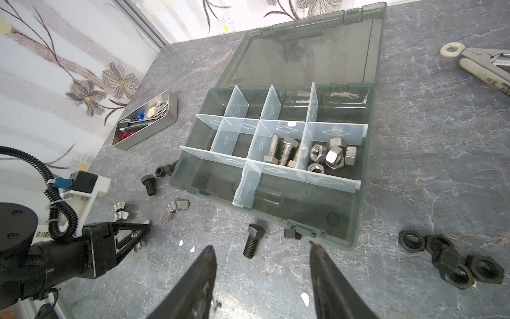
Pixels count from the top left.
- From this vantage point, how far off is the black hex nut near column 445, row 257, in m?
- 0.164 metres.
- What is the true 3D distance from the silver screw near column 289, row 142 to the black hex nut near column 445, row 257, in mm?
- 199 millimetres
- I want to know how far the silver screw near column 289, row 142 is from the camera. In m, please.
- Roughly 0.279 metres.
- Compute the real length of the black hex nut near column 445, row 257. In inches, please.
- around 0.9 inches
